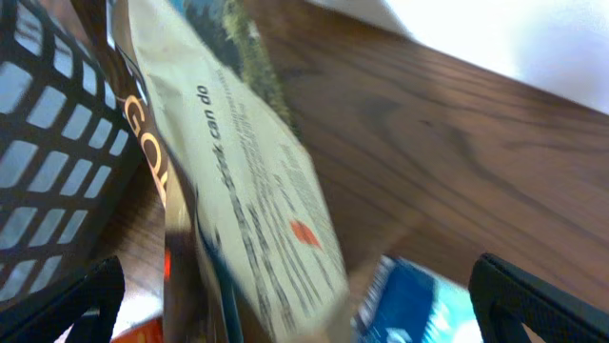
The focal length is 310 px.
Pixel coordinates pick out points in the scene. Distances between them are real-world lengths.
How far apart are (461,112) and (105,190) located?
303 mm

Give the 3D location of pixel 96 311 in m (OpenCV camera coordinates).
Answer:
(-0.049, 0.034, 0.074)

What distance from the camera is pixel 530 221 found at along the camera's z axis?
24.4 centimetres

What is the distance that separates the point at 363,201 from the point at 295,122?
91 mm

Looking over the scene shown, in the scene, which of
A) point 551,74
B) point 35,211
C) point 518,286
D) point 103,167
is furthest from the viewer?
point 551,74

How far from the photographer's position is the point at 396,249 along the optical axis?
24.8 cm

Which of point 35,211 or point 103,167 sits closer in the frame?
point 35,211

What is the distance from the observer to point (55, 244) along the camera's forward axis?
0.698 ft

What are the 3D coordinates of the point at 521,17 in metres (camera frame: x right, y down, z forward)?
(0.159, -0.110, 0.221)

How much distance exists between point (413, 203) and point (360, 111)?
9.1 centimetres

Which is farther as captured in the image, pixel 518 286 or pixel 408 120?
pixel 408 120

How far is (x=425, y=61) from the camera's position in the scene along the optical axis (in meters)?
0.279

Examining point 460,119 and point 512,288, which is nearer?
point 512,288

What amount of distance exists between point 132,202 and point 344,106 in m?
0.207

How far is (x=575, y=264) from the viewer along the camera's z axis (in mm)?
235

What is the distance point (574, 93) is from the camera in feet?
0.839

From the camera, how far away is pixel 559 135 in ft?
0.840

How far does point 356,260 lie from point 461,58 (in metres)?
0.202

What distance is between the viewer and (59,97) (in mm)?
169

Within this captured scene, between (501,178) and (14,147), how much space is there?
0.326 m

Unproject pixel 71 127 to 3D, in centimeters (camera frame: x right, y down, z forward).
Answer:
(-13.9, -2.6, 18.5)

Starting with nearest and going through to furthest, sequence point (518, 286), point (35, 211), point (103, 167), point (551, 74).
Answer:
1. point (518, 286)
2. point (35, 211)
3. point (103, 167)
4. point (551, 74)

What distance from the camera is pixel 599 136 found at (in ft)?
0.831
